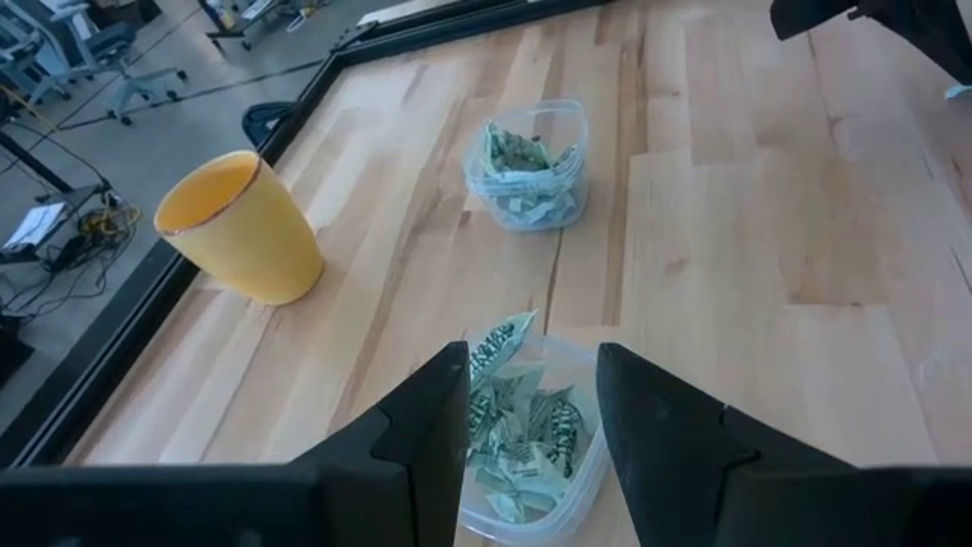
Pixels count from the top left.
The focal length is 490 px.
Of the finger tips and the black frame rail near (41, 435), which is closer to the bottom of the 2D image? the black frame rail near (41, 435)
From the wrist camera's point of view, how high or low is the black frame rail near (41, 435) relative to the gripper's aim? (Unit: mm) down 182
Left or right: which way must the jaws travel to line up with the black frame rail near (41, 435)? left
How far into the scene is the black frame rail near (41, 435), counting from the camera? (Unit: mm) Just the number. 368
